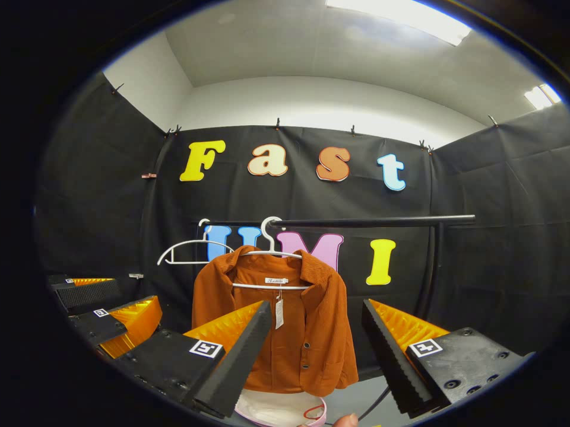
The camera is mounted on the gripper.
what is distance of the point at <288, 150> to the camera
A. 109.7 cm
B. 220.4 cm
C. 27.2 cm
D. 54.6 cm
A.

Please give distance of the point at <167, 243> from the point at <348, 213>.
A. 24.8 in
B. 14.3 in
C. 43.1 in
C.

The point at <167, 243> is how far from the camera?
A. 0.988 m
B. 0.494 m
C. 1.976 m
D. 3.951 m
A.

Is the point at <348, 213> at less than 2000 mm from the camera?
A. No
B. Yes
B.

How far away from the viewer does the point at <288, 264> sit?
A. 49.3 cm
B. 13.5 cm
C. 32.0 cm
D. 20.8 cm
A.

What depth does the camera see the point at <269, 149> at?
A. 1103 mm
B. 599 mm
A.

